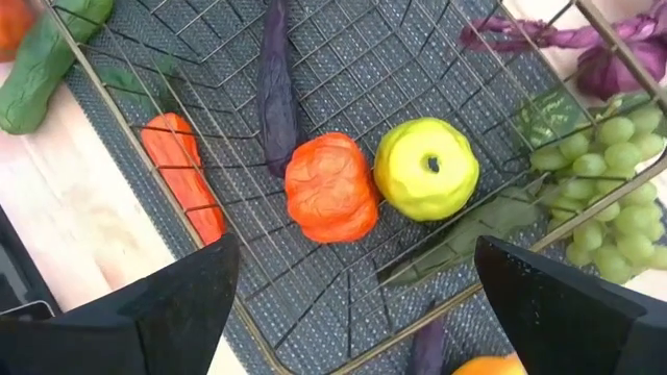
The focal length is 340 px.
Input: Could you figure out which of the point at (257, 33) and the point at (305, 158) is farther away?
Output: The point at (257, 33)
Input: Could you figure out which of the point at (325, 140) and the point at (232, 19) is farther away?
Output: The point at (232, 19)
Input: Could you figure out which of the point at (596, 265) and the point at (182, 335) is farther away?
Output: The point at (596, 265)
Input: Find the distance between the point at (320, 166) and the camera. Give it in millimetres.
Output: 221 mm
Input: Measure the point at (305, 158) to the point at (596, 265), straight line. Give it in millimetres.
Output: 218 mm
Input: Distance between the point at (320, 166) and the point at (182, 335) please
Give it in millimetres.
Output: 158 mm
